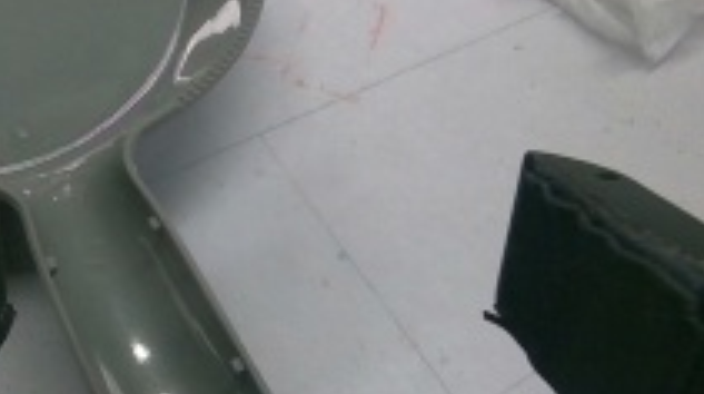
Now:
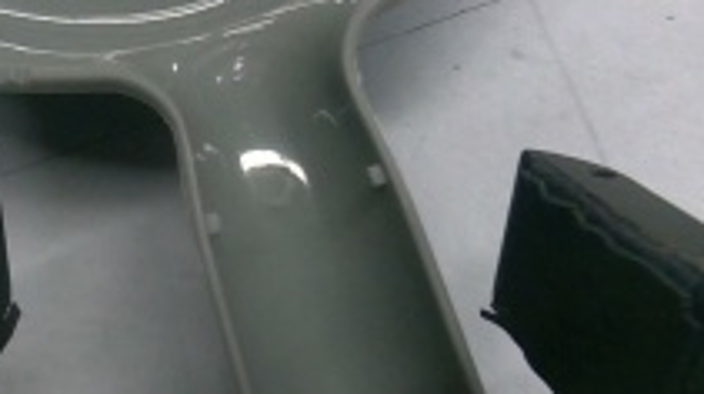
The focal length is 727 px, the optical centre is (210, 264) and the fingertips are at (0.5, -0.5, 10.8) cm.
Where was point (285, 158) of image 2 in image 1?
[102, 237]
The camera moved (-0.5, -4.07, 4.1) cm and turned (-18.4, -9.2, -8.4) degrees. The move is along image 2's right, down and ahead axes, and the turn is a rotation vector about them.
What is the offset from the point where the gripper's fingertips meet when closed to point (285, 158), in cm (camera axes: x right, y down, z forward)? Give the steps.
In image 1: (102, 237)
Lens distortion: small
Without the rotation = (102, 237) rotated by (18.4, 9.2, 8.4) degrees = (240, -14)
Parallax in y = -14 − 158 = -172 px
Pixels from centre = -14 − 264 = -278 px
Depth = (focal length × move down − pixels from centre × move ahead) ÷ parallax = (727 × (-4.07) − (-278) × 4.1) ÷ (-172) = (-2958.89 − (-1139.8)) ÷ (-172) = -1819.09 ÷ (-172) = 10.6 cm
Right of the camera = (x − centre x) × depth ÷ focal length = (285 − 210) × 10.6 ÷ 727 = 1.1 cm
Down from the camera = (y − centre y) × depth ÷ focal length = (158 − 264) × 10.6 ÷ 727 = -1.5 cm
Offset = (right, down, depth) − fingertips = (1.1, -1.5, 10.6) − (0.5, -0.5, 10.8) = (0.6, -1.0, -0.2) cm
Is that point where the fingertips would close? maybe
